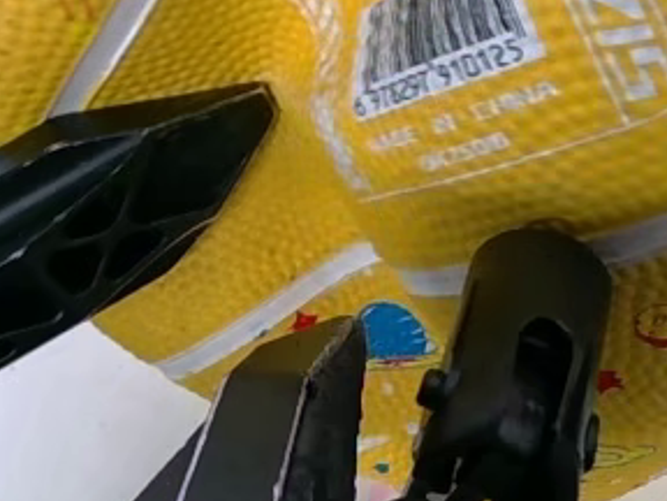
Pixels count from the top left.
(1) Find the distance between the spot at (x=311, y=128) and the camera.
A: 0.233m B: 0.718m C: 0.409m D: 0.133m
Solution: D: 0.133m
(2) Along the viewing direction, how far away is the spot at (x=248, y=93)?
A: 0.051m B: 0.083m C: 0.135m D: 0.220m
Solution: C: 0.135m
(3) Could you estimate how far the spot at (x=286, y=386) is from the camera?
A: 0.353m B: 0.166m C: 0.036m D: 0.078m
Solution: D: 0.078m
(4) Can you tell how far the spot at (x=429, y=186) is from the camera?
A: 0.032m B: 0.216m C: 0.061m D: 0.114m
Solution: D: 0.114m
(5) Quick one: depth of the spot at (x=91, y=114)?
A: 0.273m B: 1.149m C: 0.133m D: 0.560m
Solution: C: 0.133m
(6) How far away does the spot at (x=15, y=249) sit from the point where this was shot?
A: 0.132m B: 0.062m
Solution: A: 0.132m
